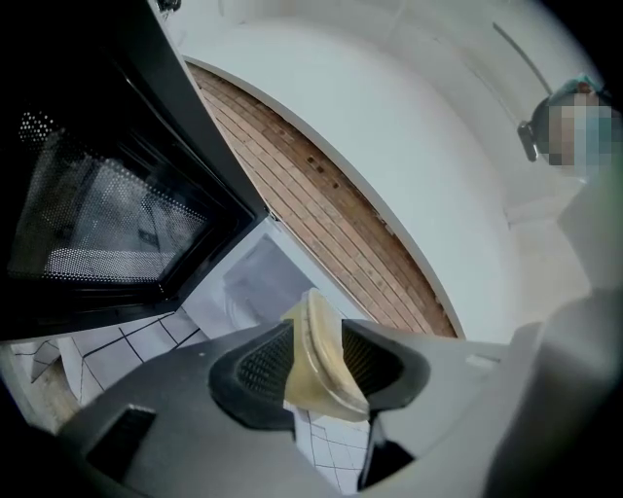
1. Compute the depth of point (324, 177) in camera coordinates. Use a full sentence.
Looking through the camera, point (324, 177) is about 71.3 cm away.
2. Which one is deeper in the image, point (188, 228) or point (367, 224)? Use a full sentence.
In this photo, of point (367, 224) and point (188, 228), the more distant one is point (367, 224).
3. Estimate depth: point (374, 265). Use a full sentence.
Relative to the camera, point (374, 265) sits at a depth of 72.1 cm.
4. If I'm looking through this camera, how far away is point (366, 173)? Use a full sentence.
Point (366, 173) appears at a camera distance of 58.3 cm.
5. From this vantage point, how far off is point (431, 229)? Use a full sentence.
Along the camera's viewing axis, point (431, 229) is 61.1 cm out.
